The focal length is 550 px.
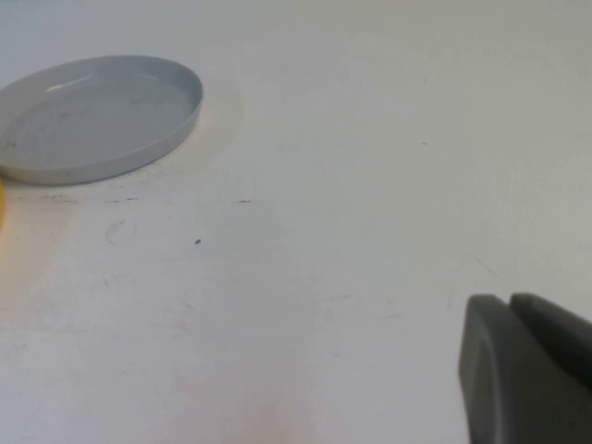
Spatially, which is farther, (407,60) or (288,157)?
(407,60)

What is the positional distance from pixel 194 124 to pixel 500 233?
230mm

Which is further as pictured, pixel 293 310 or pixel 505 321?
pixel 293 310

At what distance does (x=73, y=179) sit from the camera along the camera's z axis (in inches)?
14.63

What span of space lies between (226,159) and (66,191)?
0.353ft

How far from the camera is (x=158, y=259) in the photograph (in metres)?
0.319

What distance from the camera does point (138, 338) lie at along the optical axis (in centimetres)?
27.9

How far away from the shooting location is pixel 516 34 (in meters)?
0.527

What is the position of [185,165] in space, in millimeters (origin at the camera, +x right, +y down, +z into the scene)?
(-71, -44, 387)

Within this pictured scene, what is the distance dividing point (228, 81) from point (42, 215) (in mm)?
202

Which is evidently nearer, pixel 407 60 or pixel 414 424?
pixel 414 424

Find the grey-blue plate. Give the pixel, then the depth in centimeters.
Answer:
(92, 117), 43.5 centimeters

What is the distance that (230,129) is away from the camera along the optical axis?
16.53 inches

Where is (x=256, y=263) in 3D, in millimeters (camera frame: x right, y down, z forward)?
(-18, 20, 315)

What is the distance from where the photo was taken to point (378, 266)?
31.1 centimetres

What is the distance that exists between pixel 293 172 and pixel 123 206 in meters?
0.114

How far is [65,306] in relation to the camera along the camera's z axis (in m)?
0.295

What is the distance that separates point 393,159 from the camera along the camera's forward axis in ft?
1.269
